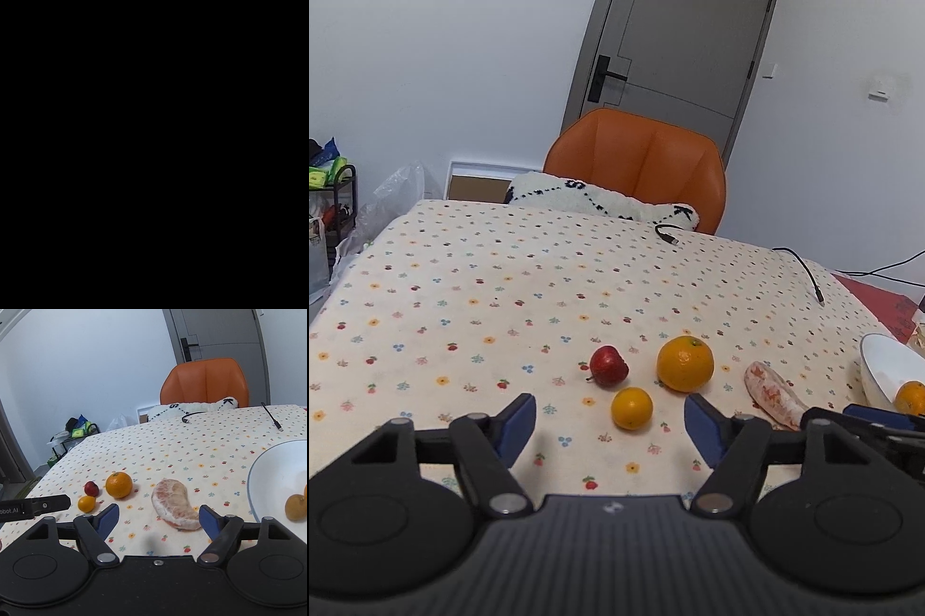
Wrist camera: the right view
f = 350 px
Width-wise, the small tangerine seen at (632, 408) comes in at 24 mm.
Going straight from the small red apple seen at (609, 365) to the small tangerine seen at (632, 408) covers 34 mm.
